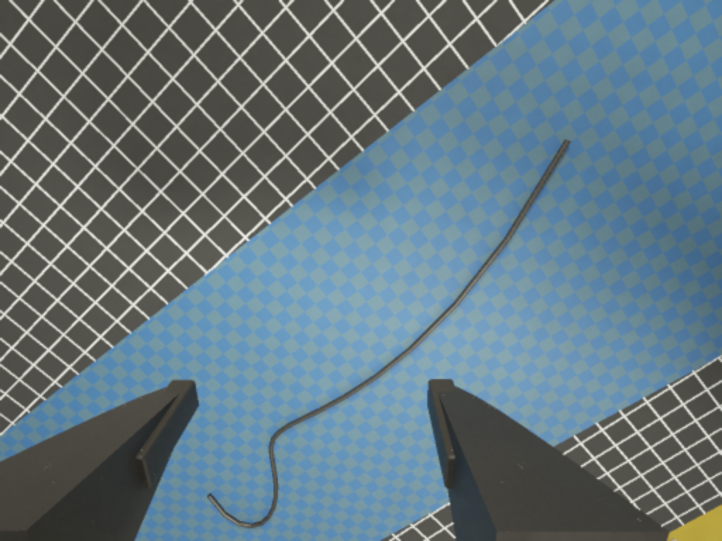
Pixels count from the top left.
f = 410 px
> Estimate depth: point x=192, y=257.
0.239 meters.
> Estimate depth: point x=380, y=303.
0.245 meters.
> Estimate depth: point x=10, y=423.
0.277 meters.
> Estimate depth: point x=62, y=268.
0.242 meters.
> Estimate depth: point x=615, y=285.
0.238 meters.
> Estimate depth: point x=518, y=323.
0.247 meters.
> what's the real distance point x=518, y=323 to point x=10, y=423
0.342 meters.
